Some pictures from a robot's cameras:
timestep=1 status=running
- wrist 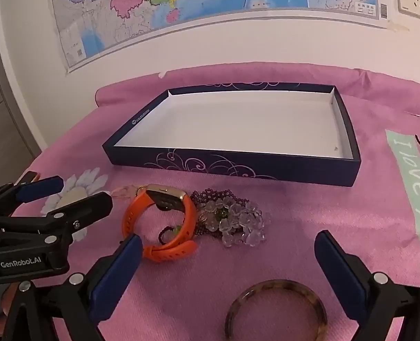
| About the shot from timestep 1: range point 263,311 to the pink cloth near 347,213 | 10.3 cm |
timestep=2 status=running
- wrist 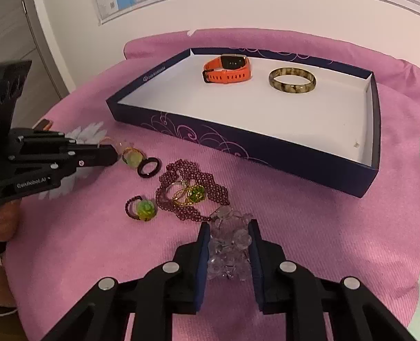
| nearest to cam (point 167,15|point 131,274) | Point 131,274 |
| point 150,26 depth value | 47.2 cm |
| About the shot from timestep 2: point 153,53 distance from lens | 49.2 cm |
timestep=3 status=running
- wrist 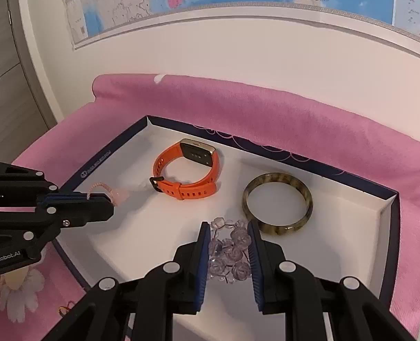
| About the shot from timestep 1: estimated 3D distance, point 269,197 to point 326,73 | 29.1 cm |
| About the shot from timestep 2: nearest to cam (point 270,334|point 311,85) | Point 270,334 |
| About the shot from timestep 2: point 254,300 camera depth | 10.0 cm |
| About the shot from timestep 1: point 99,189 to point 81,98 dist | 64.0 cm |
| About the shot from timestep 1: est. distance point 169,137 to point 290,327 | 26.7 cm |
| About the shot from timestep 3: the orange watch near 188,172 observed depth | 22.1 cm |
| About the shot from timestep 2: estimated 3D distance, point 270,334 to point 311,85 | 25.0 cm |
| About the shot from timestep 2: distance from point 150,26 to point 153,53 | 8.9 cm |
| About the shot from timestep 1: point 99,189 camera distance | 24.1 cm |
